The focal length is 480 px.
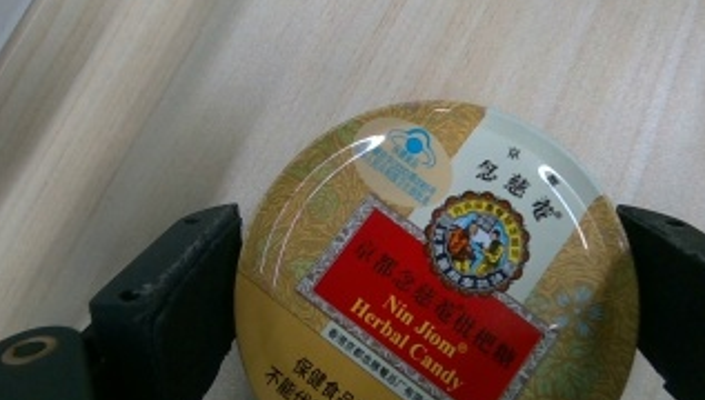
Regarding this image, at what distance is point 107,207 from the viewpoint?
0.368ft

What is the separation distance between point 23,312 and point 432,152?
3.77 inches

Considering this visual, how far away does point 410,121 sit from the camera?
87 millimetres

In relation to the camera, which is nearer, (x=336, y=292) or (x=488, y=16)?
(x=336, y=292)

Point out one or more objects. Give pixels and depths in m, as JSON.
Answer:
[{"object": "round candy tin", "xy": [437, 287], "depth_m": 0.082}]

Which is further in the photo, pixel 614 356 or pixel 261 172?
pixel 261 172

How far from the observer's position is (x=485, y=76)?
112mm

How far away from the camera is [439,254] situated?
0.083m

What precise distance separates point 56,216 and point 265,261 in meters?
0.062

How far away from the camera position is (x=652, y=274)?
7.8 cm

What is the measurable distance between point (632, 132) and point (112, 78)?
0.403ft

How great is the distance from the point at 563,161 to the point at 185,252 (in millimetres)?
66

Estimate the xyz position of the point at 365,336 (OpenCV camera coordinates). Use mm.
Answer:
(2, 23, 82)

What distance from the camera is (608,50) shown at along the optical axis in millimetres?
112

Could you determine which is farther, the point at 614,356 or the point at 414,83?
the point at 414,83

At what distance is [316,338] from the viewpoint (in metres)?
0.082

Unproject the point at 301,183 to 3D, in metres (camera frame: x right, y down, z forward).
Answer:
(-0.009, -0.003, 0.086)

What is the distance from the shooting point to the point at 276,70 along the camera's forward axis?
0.115 metres
